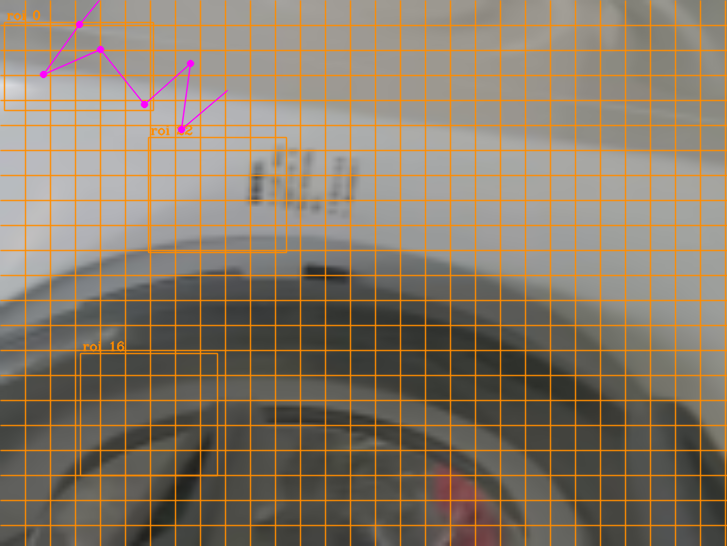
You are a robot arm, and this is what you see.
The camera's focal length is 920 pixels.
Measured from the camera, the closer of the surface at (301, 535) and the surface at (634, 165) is the surface at (634, 165).
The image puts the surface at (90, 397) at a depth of 40 cm.
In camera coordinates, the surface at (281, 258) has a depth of 40 cm.
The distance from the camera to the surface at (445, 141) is 37 cm.
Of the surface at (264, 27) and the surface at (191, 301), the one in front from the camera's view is the surface at (191, 301).
